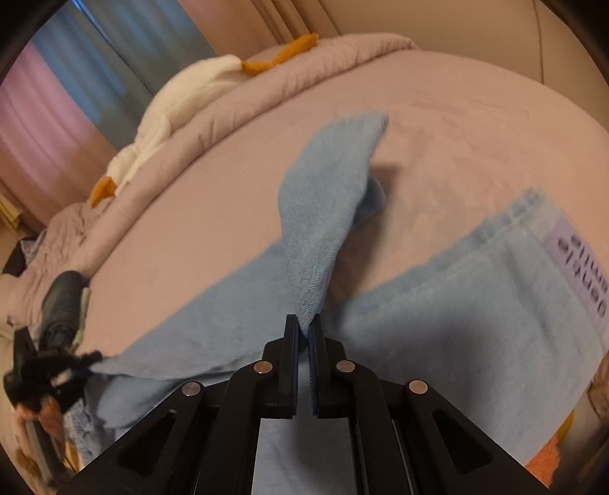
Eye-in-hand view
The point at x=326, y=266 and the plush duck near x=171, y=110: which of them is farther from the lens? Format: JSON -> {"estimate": "plush duck near x=171, y=110"}
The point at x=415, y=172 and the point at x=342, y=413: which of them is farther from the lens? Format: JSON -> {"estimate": "point at x=415, y=172"}
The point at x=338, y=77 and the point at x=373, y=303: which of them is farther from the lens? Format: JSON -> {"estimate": "point at x=338, y=77"}
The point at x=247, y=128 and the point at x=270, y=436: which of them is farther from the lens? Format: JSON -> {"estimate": "point at x=247, y=128"}
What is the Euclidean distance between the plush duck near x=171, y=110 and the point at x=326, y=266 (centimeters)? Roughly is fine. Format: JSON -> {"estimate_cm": 72}
